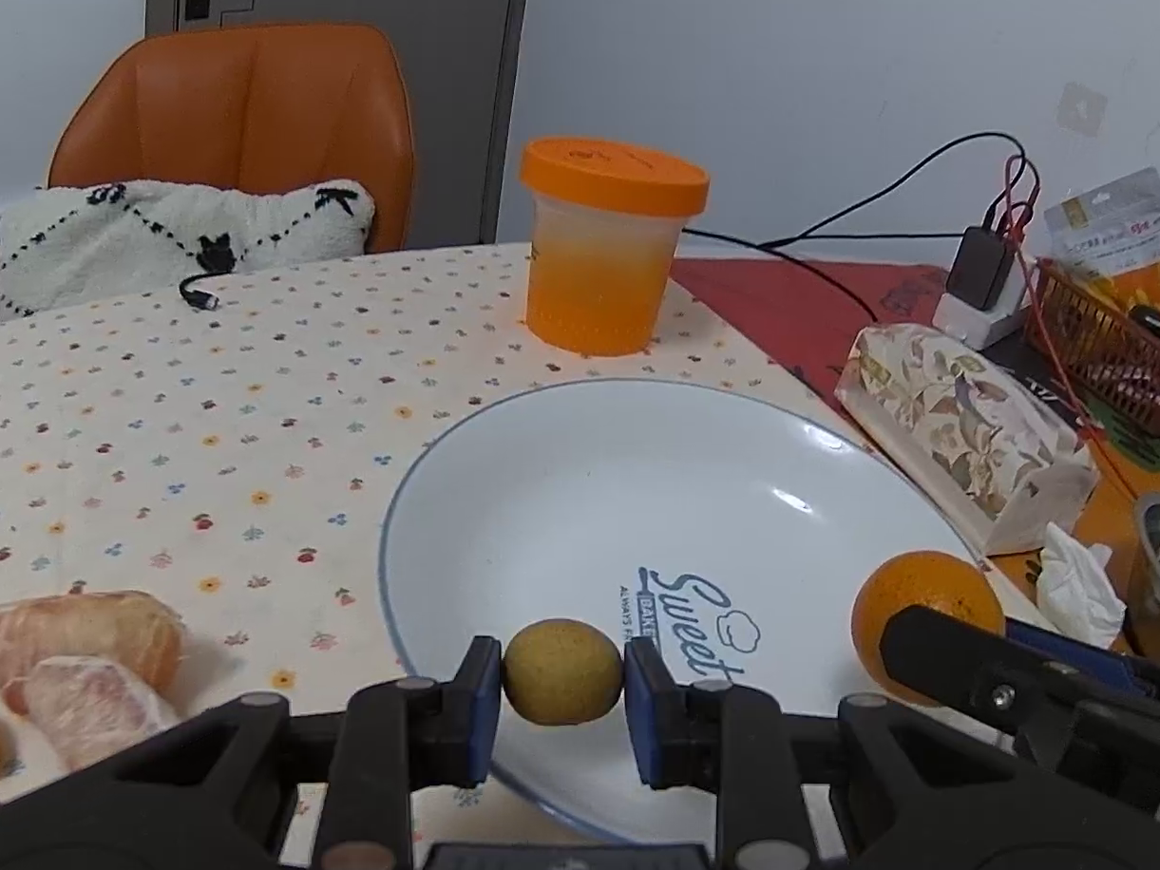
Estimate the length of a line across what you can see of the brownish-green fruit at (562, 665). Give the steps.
Real size ≈ 2.2 cm
Opposite edges: (562, 618), (562, 726)
Size in the image = 726 − 618 = 108 px
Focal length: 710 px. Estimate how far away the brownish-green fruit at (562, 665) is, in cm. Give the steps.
Depth = focal length × real size ÷ size in the image = 710 × 2.2 ÷ 108 = 14.5 cm
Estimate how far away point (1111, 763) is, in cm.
8.1
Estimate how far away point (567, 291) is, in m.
0.368
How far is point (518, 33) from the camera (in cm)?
145.4
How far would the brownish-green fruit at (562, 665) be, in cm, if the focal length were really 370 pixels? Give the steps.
Depth = focal length × real size ÷ size in the image = 370 × 2.2 ÷ 108 = 7.5 cm
